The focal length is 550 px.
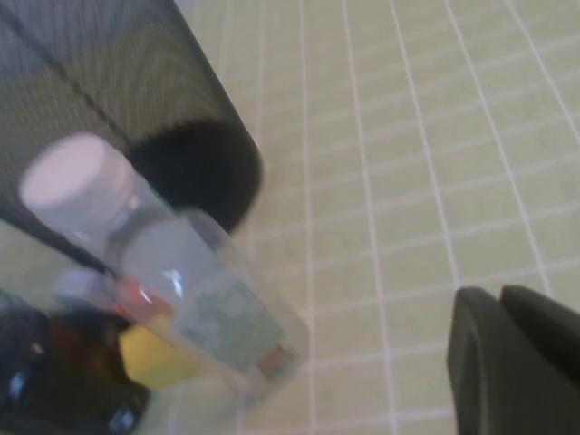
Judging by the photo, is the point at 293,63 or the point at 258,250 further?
the point at 293,63

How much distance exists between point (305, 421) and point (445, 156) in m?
0.200

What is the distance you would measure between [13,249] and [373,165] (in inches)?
12.47

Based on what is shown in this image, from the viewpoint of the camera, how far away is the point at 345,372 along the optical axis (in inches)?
13.03

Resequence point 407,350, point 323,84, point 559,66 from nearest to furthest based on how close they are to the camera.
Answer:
point 407,350, point 559,66, point 323,84

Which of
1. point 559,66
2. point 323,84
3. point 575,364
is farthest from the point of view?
point 323,84

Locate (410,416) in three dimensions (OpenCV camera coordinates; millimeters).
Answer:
(68, 104, 309)

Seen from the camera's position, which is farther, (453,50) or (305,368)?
(453,50)

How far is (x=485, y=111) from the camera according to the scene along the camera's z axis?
0.390m

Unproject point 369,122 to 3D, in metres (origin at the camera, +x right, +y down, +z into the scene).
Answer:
(0.062, -0.081, 0.419)

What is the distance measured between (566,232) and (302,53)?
0.865ft

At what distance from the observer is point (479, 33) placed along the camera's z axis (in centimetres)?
42.4

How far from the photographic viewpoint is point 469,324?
104mm

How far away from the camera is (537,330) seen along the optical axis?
8.8cm

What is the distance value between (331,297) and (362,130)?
0.137 metres

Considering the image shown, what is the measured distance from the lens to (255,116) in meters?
0.460

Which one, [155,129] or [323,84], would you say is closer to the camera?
[155,129]

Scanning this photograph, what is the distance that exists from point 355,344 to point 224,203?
140 mm

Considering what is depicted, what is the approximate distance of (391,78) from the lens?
43.2 centimetres

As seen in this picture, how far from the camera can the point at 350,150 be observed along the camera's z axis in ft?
1.351

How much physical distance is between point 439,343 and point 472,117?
0.545 ft

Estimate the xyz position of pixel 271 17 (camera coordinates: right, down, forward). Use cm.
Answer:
(-1.6, -19.7, 51.6)

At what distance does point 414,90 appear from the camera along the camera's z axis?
16.50 inches
